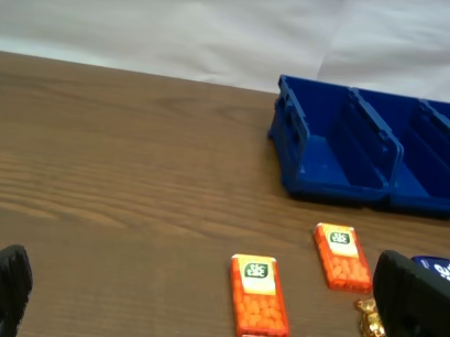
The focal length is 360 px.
If this photo were flipped vertically, which side would the blue three-bin tray at <386, 150> be on, right or left?
(A) right
(B) left
=> (A) right
To spot the gold candy at <364, 304> near the beginning of an edge-to-edge sweep of the photo, should the sweep begin at the left or right edge?
(A) right
(B) left
=> (A) right
